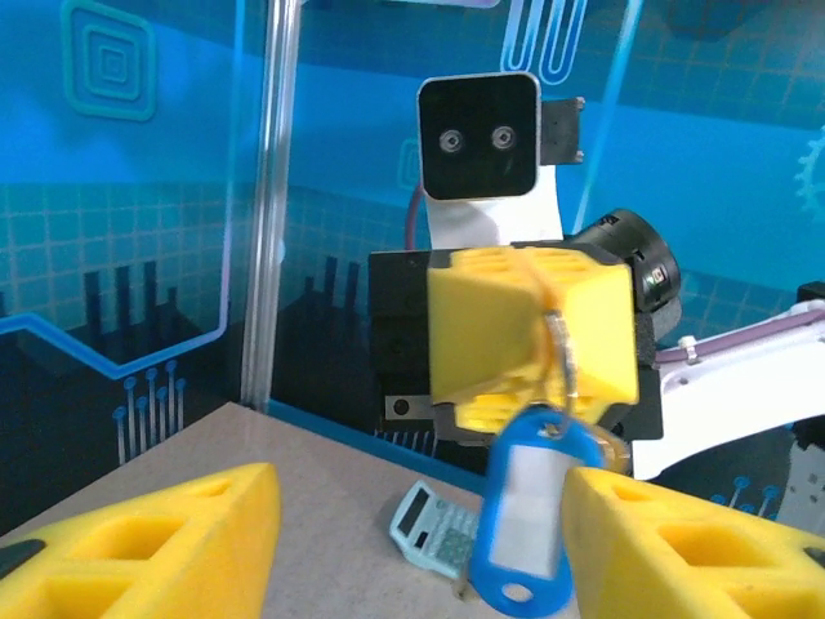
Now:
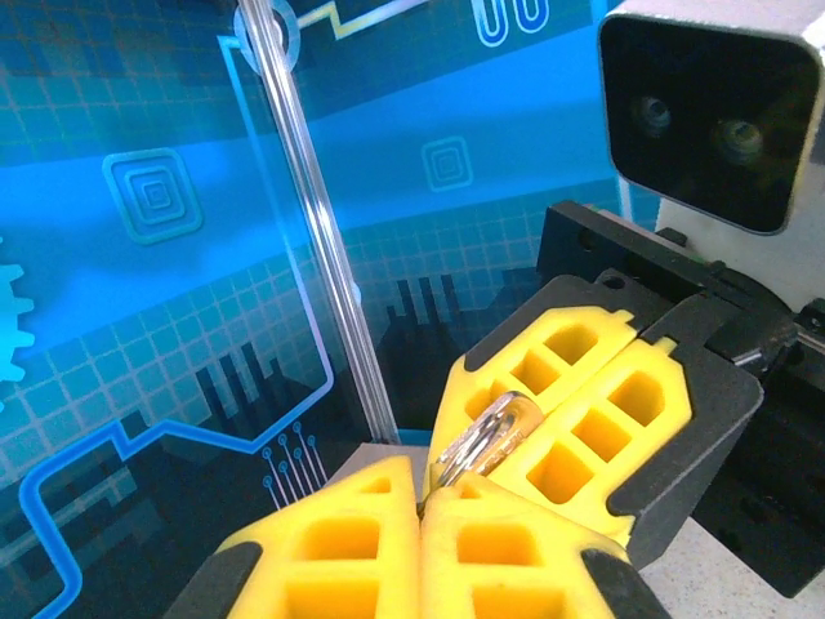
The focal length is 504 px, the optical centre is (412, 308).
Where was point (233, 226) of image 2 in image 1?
[184, 134]
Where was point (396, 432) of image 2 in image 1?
[266, 401]
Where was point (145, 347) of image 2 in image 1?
[37, 225]
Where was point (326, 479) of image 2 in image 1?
[181, 427]
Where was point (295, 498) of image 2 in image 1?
[142, 439]
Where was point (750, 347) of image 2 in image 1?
moved
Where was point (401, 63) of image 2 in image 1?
[417, 52]
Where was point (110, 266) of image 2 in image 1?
[29, 119]
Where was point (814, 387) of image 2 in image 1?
moved
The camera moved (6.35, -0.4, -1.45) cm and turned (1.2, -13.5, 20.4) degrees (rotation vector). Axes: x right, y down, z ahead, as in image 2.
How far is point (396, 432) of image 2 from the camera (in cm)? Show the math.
In image 1: (266, 401)
Lens distortion: small
Without the rotation = (266, 401) rotated by (-1.2, 13.5, -20.4) degrees = (428, 432)
Parallax in x = 428 - 396 = 32 px
Pixels from centre = 428 - 412 = 16 px
Depth = (focal length * move right - pixels from centre * move ahead) / parallax = (504 * 6.35 - 16 * (-1.45)) / 32 = (3200.4 - (-23.2)) / 32 = 3223.6 / 32 = 100.7 cm
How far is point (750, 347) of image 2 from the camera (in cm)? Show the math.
In image 1: it moved, so can't triangulate
Estimated depth ≈ 10.2 cm
